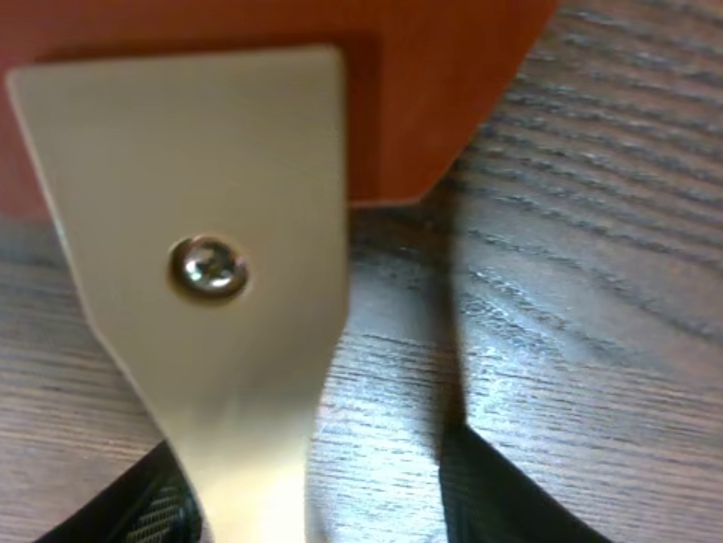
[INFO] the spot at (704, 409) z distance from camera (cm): 9.9
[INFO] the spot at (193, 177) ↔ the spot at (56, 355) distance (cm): 5.3
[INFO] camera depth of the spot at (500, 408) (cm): 9.5
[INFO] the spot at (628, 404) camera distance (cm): 9.7
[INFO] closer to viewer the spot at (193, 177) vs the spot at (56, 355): spot at (193, 177)
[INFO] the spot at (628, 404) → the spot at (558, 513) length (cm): 4.3
